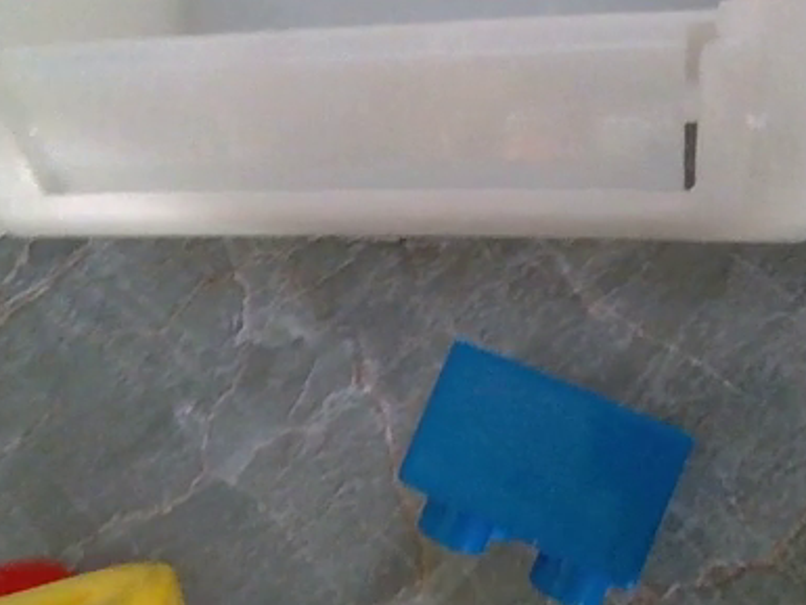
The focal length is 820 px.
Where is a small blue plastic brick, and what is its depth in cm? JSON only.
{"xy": [549, 474], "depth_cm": 9.9}
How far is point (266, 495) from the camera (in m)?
0.138
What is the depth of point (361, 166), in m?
0.104
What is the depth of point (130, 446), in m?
0.145
